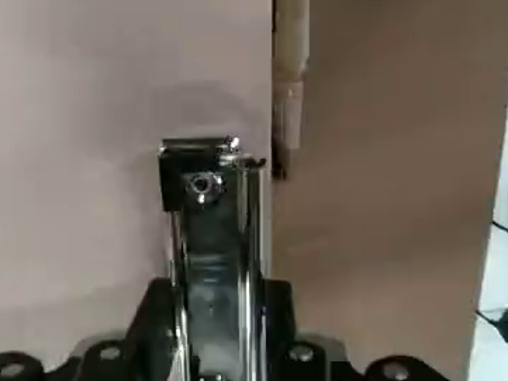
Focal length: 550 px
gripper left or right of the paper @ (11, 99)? right
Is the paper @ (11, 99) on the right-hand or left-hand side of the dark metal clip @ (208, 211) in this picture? left
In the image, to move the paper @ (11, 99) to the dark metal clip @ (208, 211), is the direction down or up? down
